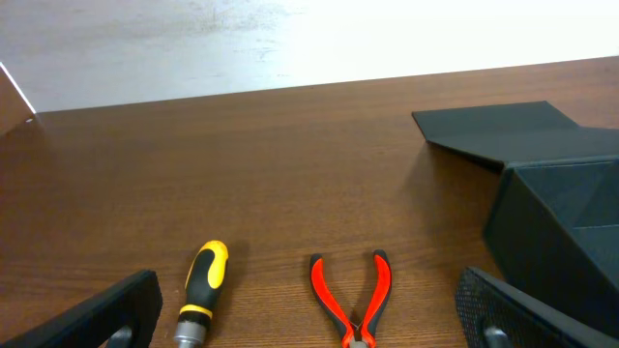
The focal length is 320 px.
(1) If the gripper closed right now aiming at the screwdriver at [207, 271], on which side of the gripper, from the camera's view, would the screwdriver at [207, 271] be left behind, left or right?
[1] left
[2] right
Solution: 1
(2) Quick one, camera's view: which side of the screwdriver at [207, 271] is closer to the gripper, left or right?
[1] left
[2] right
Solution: 2
